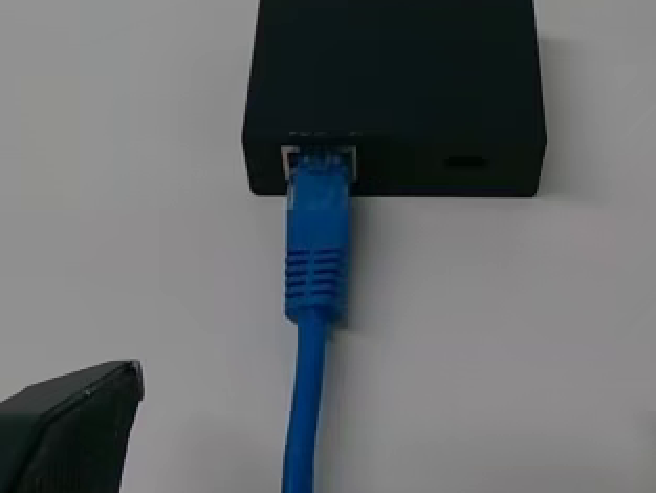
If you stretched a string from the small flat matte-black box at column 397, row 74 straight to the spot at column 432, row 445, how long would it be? Around 0.066 m.
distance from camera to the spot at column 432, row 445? Around 0.126 m.
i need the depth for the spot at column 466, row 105 Around 0.147 m.
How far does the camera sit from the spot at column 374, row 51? Around 0.154 m.
